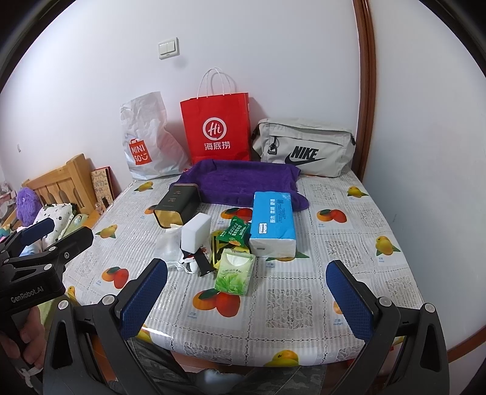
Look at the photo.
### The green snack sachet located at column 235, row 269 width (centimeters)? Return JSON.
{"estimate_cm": 5.5}

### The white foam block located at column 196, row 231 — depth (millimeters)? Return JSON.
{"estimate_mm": 323}

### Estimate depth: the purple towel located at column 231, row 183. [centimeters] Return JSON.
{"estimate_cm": 60.2}

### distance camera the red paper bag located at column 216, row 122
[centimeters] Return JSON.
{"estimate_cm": 59.8}

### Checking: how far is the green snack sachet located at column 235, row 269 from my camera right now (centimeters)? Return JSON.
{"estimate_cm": 29.8}

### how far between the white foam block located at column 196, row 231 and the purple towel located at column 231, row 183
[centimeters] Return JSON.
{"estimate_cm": 30.6}

